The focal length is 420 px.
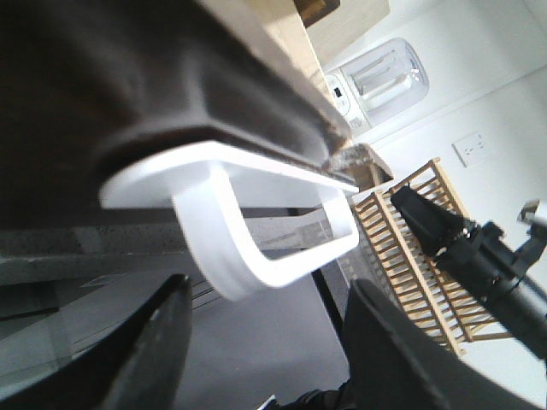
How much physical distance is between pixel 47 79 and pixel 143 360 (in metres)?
0.05

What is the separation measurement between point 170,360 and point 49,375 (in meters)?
0.03

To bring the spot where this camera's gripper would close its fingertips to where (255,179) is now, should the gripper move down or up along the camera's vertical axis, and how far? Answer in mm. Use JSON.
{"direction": "up", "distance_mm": 35}

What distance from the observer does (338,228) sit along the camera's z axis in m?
0.23

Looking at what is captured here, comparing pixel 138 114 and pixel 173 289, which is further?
pixel 173 289

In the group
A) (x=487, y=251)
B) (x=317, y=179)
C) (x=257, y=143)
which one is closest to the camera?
(x=257, y=143)

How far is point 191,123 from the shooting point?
0.08m

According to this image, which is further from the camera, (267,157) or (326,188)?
(326,188)

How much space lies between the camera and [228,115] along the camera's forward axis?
0.272 ft

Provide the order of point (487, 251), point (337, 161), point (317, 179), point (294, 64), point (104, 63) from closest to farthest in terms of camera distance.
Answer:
1. point (104, 63)
2. point (294, 64)
3. point (317, 179)
4. point (337, 161)
5. point (487, 251)

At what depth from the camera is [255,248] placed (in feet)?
0.34

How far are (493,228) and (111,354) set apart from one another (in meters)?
0.41

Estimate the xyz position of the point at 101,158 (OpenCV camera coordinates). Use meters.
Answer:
(-0.033, -0.006, 0.081)

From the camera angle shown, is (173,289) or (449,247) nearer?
(173,289)

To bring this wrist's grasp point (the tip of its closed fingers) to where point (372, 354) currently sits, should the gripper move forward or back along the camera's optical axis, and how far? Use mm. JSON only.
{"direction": "back", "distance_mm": 19}

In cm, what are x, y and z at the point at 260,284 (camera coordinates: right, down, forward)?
(-0.3, 2.4, 10.5)

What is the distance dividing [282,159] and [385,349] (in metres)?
0.06

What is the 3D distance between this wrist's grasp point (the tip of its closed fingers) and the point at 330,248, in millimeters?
51

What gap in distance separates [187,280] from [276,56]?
6.4cm

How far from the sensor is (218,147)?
0.306 feet

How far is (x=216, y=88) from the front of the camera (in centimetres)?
7.0

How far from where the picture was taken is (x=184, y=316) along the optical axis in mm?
102

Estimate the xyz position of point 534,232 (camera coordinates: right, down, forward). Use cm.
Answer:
(25.4, 4.4, 41.5)

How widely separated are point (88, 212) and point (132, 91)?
0.196ft

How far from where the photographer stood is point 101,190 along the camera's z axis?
0.311ft

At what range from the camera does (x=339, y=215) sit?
0.23 metres

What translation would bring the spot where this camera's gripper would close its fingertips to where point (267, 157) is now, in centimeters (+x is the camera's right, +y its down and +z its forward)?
(-0.2, -4.2, 0.2)
